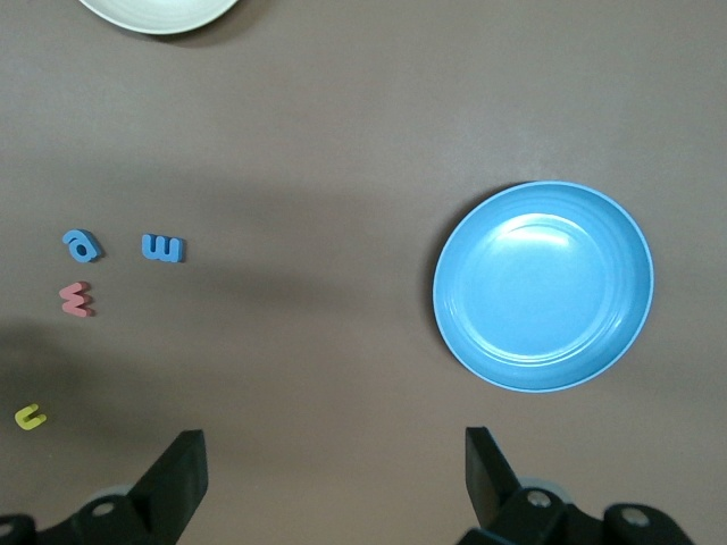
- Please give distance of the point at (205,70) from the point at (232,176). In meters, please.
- approx 0.095 m
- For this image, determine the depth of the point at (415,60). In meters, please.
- Somewhere near 0.385 m.
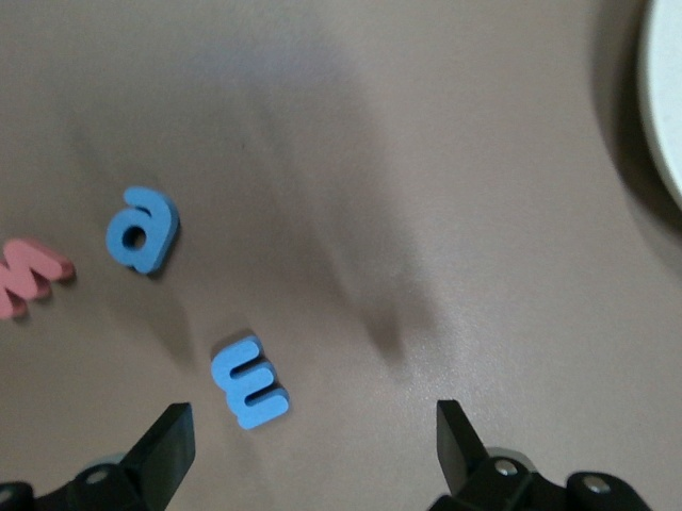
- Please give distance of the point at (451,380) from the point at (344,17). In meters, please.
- approx 0.164 m
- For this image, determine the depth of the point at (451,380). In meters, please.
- Somewhere near 0.187 m.
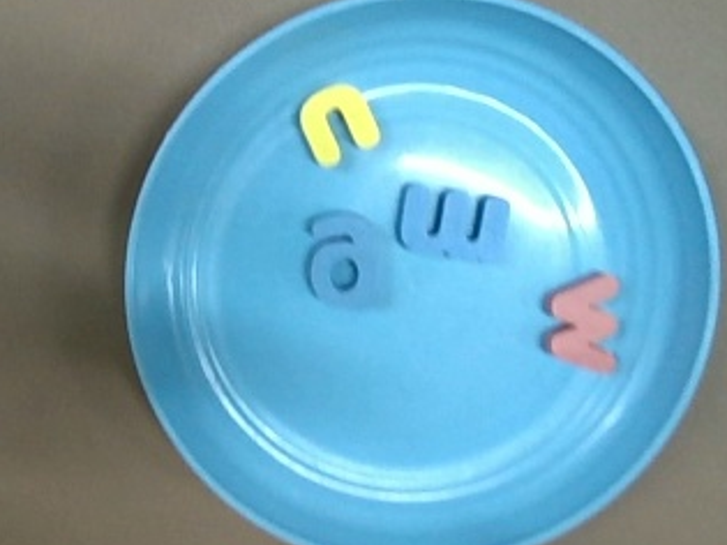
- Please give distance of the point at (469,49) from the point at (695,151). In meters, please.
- approx 0.090 m
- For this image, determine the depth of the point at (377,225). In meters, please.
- Somewhere near 0.312 m.
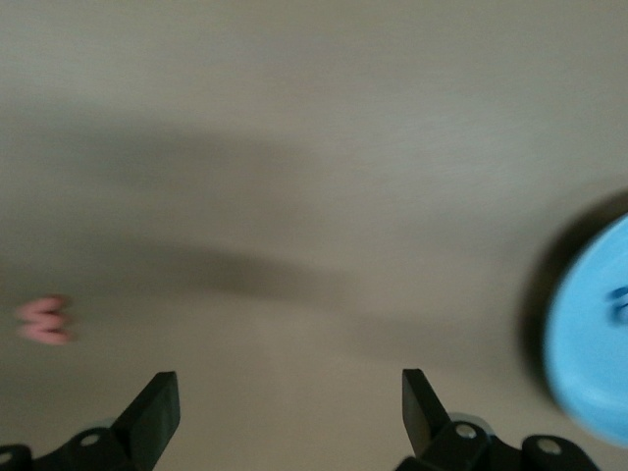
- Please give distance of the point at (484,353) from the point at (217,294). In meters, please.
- approx 0.207 m
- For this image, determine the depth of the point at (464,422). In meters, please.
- Somewhere near 0.108 m.
